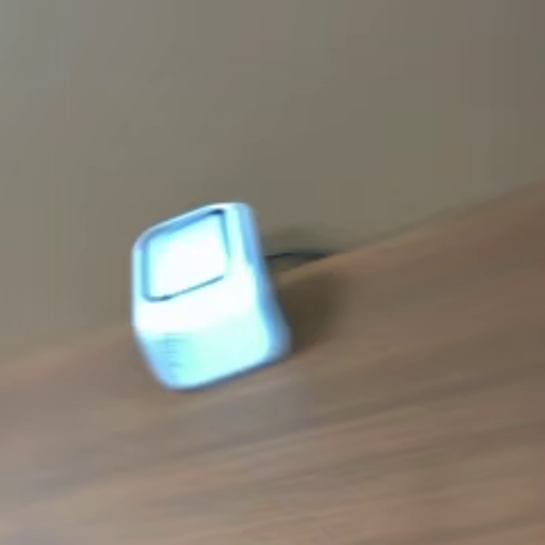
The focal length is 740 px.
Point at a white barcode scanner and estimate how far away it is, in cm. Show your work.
Pixel: (208, 320)
Edges: (133, 318), (268, 276)
Span in pixels = √((268 - 133)² + (318 - 276)²) = 141 px
Physical span ≈ 10.1 cm
Distance from the camera = focal length · physical span / span in pixels = 740 · 10.1 / 141 = 53.0 cm
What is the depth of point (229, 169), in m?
0.61
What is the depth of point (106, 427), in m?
0.54
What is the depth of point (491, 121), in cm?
56.5
